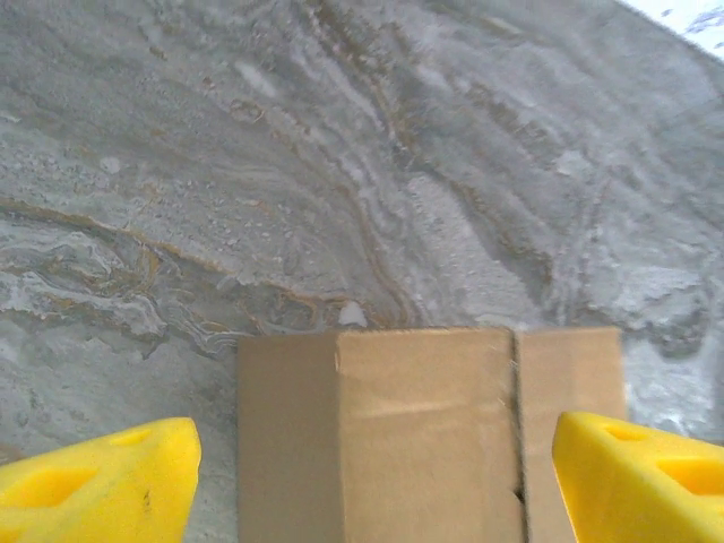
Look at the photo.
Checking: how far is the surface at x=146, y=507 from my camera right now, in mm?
73 mm
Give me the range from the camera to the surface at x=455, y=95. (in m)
0.391 m
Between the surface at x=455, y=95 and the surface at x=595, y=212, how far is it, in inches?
7.6 in
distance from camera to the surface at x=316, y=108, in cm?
32.9 cm
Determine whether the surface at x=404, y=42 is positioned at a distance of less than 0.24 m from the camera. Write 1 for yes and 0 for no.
0
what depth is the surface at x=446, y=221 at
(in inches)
14.4 in
